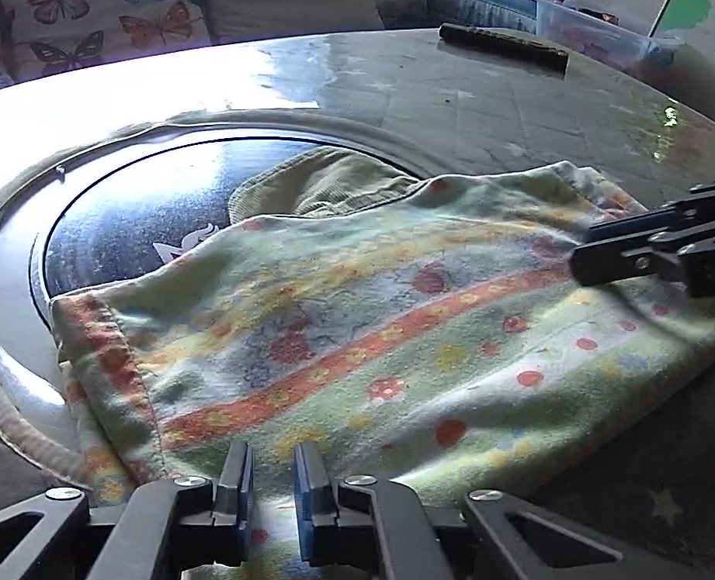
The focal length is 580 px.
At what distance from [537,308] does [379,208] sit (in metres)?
0.095

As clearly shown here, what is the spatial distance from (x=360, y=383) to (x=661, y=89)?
1.843 metres

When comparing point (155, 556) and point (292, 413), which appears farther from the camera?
point (292, 413)

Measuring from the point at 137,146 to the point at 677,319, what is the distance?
0.338 metres

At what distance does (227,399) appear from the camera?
7.13 inches

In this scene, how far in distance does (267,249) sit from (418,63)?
41.3 cm

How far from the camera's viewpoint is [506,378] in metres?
0.190

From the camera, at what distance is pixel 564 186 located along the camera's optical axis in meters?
0.320

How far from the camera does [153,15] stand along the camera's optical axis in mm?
1513

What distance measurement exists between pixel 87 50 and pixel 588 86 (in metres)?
1.405

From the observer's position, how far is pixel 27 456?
0.547 feet

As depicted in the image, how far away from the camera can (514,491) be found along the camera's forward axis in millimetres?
160

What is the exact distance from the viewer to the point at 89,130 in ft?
1.231

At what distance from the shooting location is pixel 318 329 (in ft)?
0.683

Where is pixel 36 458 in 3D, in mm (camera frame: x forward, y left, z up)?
(166, 107, -57)

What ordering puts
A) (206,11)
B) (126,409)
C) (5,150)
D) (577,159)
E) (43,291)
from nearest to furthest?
(126,409), (43,291), (5,150), (577,159), (206,11)

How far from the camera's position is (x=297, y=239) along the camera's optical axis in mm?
246

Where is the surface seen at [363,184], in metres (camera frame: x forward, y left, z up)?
(0.304, -0.004, 0.056)

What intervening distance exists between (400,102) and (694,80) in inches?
61.16

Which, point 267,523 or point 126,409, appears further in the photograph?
point 126,409

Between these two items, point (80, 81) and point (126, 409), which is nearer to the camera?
point (126, 409)

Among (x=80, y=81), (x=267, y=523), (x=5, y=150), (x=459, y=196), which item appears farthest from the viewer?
(x=80, y=81)

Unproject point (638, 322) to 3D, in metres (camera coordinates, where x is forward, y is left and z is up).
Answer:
(0.229, -0.123, -0.013)
